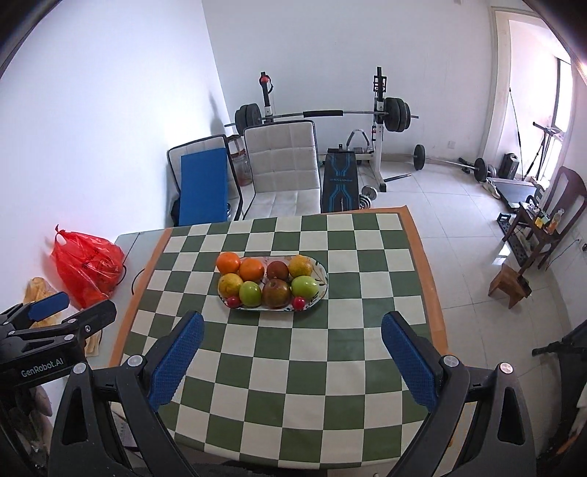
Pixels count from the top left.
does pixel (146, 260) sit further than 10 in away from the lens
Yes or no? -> yes
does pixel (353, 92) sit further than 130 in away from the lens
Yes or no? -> no
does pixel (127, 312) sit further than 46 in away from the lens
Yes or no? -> no
